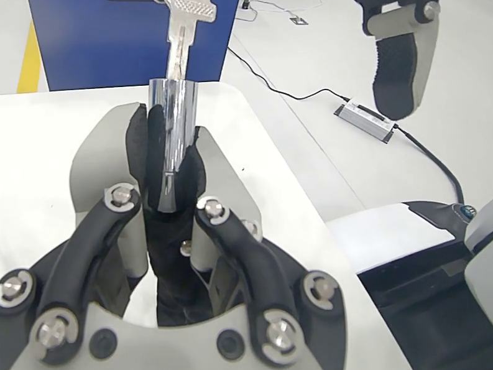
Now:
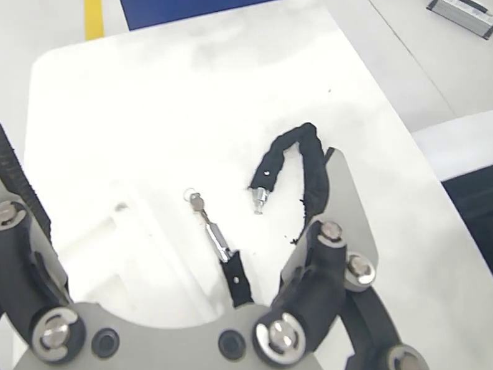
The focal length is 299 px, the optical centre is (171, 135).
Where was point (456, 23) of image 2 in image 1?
[359, 128]
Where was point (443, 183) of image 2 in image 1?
[359, 275]
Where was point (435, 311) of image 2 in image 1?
out of view
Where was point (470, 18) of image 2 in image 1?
[371, 124]
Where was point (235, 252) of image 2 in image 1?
hidden
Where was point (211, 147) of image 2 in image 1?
hidden
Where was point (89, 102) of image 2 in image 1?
out of view
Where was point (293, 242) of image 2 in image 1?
hidden
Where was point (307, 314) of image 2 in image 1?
on the gripper
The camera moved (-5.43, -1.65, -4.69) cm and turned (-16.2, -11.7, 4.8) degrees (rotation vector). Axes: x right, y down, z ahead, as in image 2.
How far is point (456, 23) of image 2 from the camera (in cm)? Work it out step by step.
Same point in image 1: (359, 128)
Lens distortion: too large to triangulate
Depth by eye ≈ 128.9 cm
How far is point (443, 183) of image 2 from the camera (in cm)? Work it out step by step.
Same point in image 1: (359, 275)
Lens distortion: too large to triangulate
Depth by eye ≈ 64.3 cm
